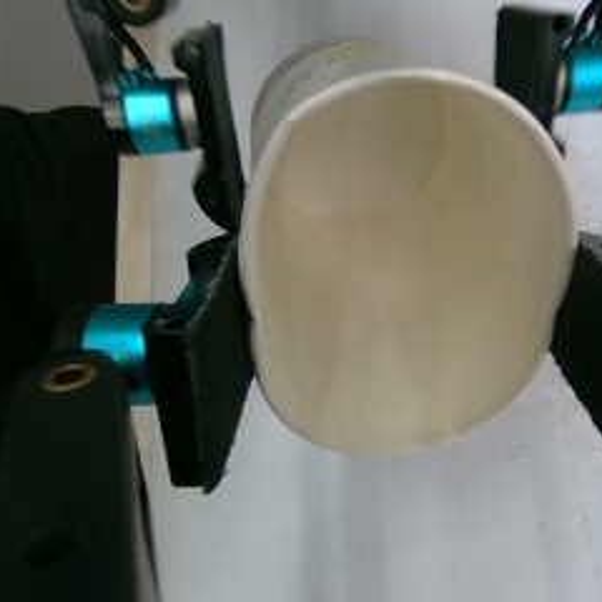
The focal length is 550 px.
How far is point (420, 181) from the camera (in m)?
0.155
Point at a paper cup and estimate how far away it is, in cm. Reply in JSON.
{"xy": [407, 239], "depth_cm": 14.9}
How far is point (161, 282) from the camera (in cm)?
19.8
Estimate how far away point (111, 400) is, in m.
0.065
